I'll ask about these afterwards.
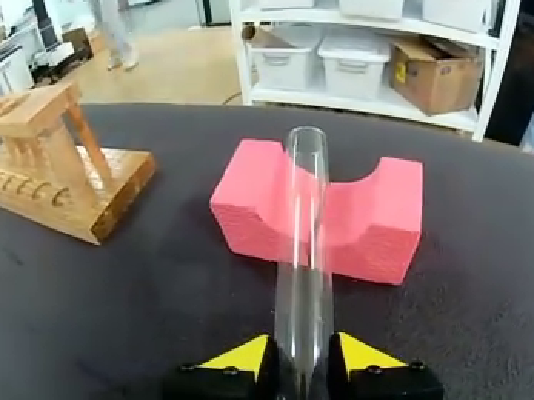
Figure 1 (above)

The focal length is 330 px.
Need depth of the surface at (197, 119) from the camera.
Around 25.3 centimetres

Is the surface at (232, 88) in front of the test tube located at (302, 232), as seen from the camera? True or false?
False

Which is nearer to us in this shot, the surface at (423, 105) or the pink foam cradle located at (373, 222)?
The pink foam cradle located at (373, 222)

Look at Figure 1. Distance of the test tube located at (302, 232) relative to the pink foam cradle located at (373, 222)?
Around 3.1 centimetres

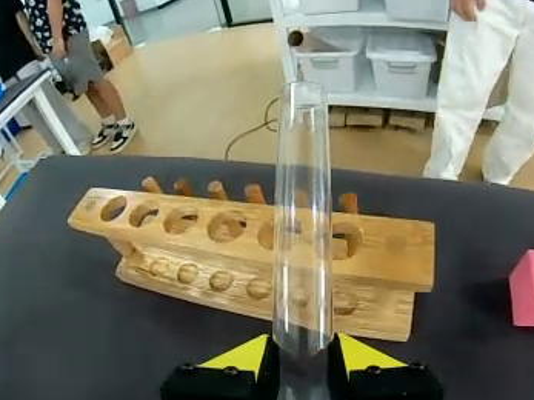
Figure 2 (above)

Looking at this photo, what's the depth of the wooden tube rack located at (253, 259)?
Around 15.5 centimetres

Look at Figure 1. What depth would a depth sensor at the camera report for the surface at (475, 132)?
Around 125.3 centimetres

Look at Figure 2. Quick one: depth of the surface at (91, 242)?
Around 31.4 centimetres

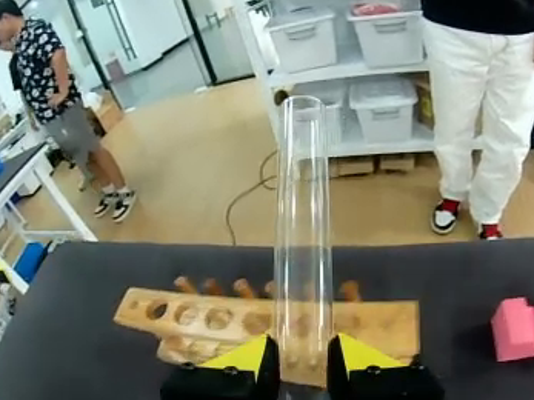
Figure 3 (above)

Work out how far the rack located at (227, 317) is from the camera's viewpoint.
Around 22.4 centimetres

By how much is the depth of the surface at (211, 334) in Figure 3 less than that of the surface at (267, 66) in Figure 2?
204.4 centimetres

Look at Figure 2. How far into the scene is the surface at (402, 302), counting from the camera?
Around 18.6 centimetres

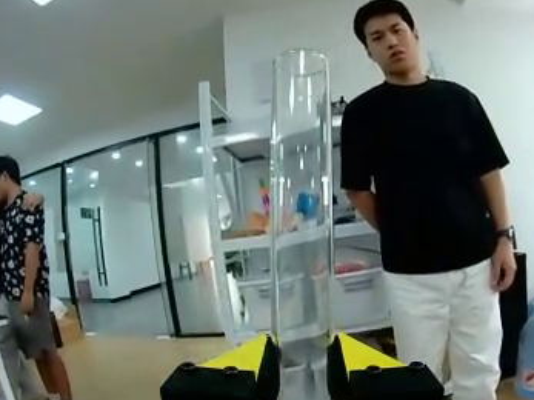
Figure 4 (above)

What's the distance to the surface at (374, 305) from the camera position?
Around 121.4 centimetres

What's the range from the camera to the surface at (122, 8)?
Around 185.8 centimetres

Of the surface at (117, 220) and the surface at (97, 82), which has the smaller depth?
The surface at (97, 82)

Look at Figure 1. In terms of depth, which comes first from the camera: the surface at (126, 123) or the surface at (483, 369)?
The surface at (483, 369)

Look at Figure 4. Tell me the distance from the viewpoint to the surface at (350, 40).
Around 187.9 centimetres

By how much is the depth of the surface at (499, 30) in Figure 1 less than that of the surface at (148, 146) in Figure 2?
96.7 centimetres

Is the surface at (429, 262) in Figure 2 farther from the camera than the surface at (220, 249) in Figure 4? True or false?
False

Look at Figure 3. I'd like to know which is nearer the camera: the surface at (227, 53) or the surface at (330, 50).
The surface at (330, 50)

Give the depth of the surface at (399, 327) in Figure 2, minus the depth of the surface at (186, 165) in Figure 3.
-211.2 centimetres

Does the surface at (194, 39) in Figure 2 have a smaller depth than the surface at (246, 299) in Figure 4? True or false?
False

